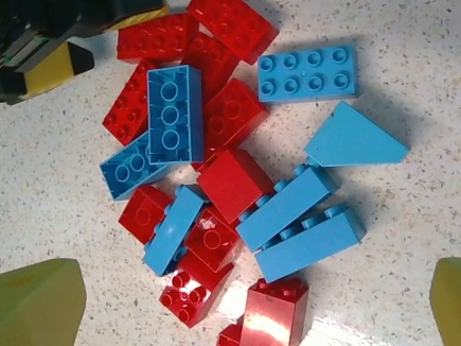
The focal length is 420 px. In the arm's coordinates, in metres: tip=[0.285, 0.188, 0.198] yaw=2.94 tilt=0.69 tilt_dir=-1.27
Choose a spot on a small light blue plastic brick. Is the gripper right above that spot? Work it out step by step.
Small light blue plastic brick: at (320, 72)
Spot straight below the gripper: (365, 212)
Error right in the image ~ -0.021 m
Error up in the image ~ 0.089 m
Image right, in the arm's axes = (cos(yaw), sin(yaw)) = (cos(2.94), sin(2.94)) = (-0.980, 0.200)
Image up, in the arm's axes = (-sin(yaw), cos(yaw)) = (-0.200, -0.980)
Move = error right * image right + error up * image up = -0.021 * (-0.980, 0.200) + 0.089 * (-0.200, -0.980) = (0.003, -0.091) m
Target = tip + move = (0.285, 0.188) + (0.003, -0.091) = (0.288, 0.097) m
Length of the move = sqrt(0.003**2 + (-0.091)**2) = 0.091 m
Lined up (within 0.02 m)? 0.091 >= 0.02, so no
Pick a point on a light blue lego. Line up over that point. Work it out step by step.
Light blue lego: at (335, 230)
Spot straight below the gripper: (365, 212)
Error right in the image ~ -0.014 m
Error up in the image ~ -0.008 m
Image right, in the arm's axes = (cos(yaw), sin(yaw)) = (cos(2.94), sin(2.94)) = (-0.980, 0.200)
Image up, in the arm's axes = (-sin(yaw), cos(yaw)) = (-0.200, -0.980)
Move = error right * image right + error up * image up = -0.014 * (-0.980, 0.200) + (-0.008) * (-0.200, -0.980) = (0.015, 0.005) m
Target = tip + move = (0.285, 0.188) + (0.015, 0.005) = (0.300, 0.193) m
Length of the move = sqrt(0.015**2 + 0.005**2) = 0.016 m
Lined up to begin with (within 0.02 m)? 0.016 < 0.02, so yes
